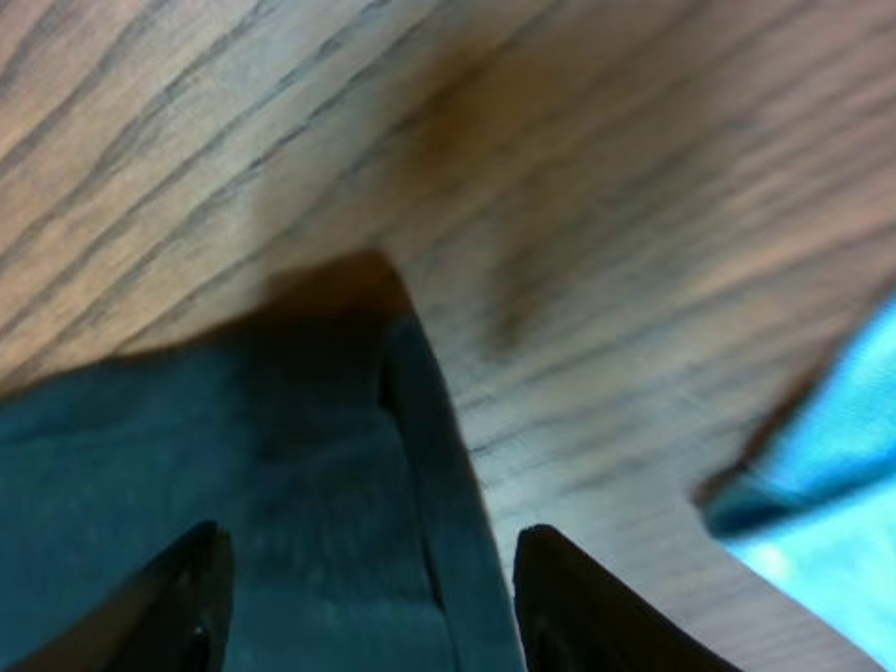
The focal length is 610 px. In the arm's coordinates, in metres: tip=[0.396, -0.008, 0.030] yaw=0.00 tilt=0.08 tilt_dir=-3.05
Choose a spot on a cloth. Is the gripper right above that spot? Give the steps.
Cloth: pixel (844, 516)
Where the gripper would land: (385, 434)
Offset right in the picture ~ 0.089 m
Offset up in the picture ~ -0.007 m
Picture right, in the arm's axes = (cos(yaw), sin(yaw)) = (cos(0.00), sin(0.00)) = (1.000, 0.000)
Picture up, in the arm's axes = (-sin(yaw), cos(yaw)) = (0.000, 1.000)
Move = offset right * picture right + offset up * picture up = 0.089 * (1.000, 0.000) + (-0.007) * (0.000, 1.000) = (0.089, -0.007) m
Goal = tip + move = (0.396, -0.008) + (0.089, -0.007) = (0.485, -0.015) m
Length of the move = sqrt(0.089**2 + (-0.007)**2) = 0.089 m
Lined up (within 0.02 m)? 0.089 >= 0.02, so no
